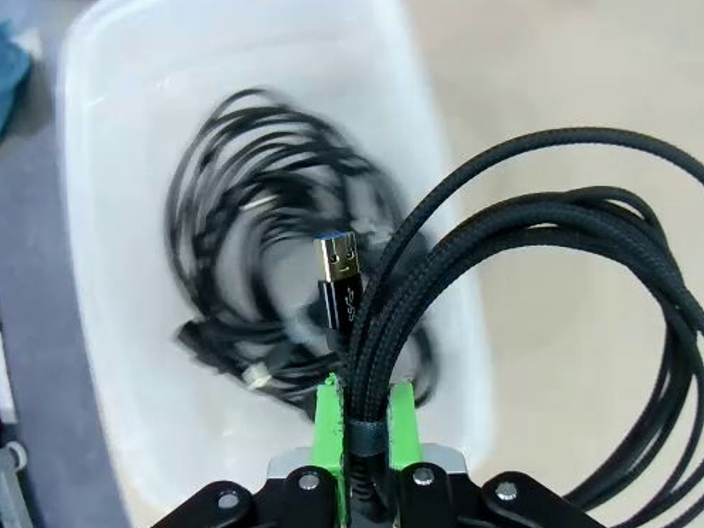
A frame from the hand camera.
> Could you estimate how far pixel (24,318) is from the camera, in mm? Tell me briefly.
1276 mm.
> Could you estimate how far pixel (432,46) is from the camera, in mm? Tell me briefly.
388 mm.
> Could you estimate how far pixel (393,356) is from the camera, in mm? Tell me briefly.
140 mm.
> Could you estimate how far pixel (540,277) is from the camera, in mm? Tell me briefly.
378 mm.
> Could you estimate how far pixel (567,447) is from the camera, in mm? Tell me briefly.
373 mm.
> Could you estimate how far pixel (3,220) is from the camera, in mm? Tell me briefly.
1292 mm.
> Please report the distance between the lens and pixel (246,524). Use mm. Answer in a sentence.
It's roughly 94 mm from the lens.
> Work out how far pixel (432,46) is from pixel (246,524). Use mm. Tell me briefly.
Straight line: 381 mm.
